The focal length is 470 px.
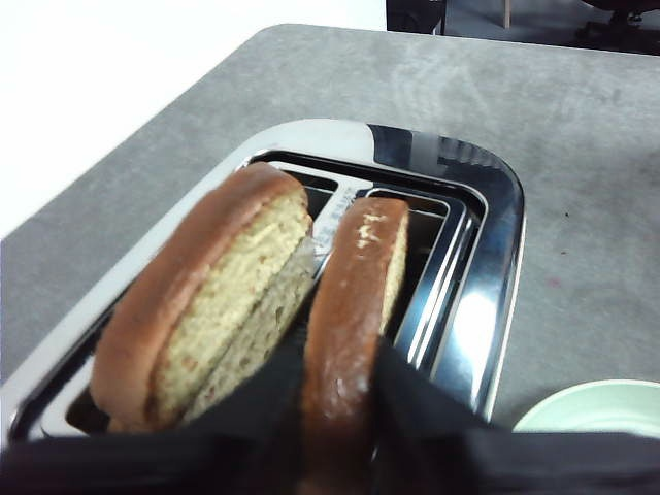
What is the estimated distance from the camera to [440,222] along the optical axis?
0.650ft

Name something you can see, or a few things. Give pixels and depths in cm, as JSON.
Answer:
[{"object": "bread", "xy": [356, 268], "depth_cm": 11.8}]

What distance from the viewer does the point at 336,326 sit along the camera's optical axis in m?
0.11

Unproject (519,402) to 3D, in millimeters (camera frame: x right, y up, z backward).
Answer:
(127, -108, -328)

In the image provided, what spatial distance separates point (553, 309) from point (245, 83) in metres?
0.52

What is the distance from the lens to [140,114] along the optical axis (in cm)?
62.3

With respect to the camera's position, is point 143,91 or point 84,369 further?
point 143,91

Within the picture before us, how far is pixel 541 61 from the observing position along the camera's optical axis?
65.4 centimetres

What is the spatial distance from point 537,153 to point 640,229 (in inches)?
5.37

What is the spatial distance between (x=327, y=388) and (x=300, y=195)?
3.64 inches

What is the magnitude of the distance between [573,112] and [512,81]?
0.327 feet

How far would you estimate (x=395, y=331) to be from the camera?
16.6cm

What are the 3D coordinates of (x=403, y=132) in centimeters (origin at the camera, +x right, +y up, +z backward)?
(3.5, 6.2, -25.0)

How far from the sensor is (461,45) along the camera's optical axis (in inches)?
27.89

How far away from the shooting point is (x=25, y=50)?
46.8 cm

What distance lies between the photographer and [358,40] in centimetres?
75.0

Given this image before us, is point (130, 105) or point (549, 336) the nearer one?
point (549, 336)

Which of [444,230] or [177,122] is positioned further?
[177,122]
